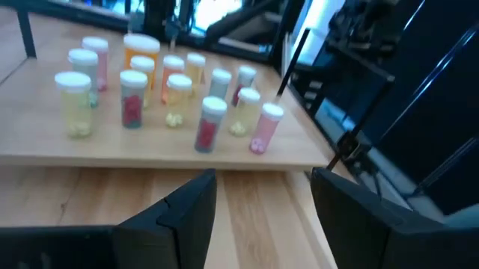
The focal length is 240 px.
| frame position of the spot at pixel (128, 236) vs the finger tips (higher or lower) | lower |
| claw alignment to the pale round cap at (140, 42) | left by 14.1 cm / up by 6.4 cm |
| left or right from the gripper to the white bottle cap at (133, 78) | left |
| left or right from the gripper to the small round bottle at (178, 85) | left |
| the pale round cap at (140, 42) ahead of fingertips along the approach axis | 23.4 cm |
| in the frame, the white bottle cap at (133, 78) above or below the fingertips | above |
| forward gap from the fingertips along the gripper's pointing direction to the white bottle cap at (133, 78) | 14.9 cm |
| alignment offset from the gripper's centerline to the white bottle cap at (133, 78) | left by 11.9 cm / up by 2.8 cm |
